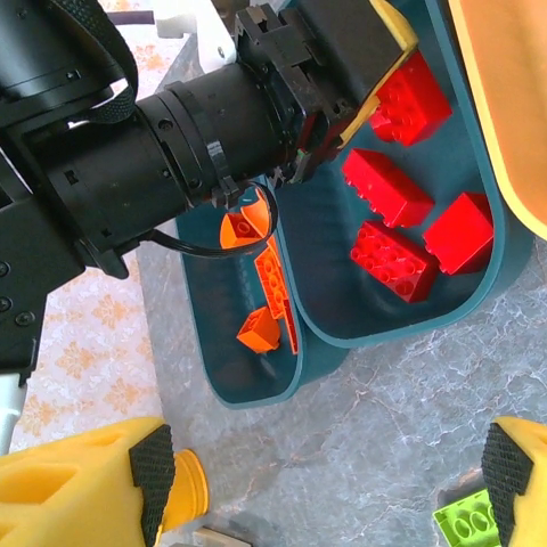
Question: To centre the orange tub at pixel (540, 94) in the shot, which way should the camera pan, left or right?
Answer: right

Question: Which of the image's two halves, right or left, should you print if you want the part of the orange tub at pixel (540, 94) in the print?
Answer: right

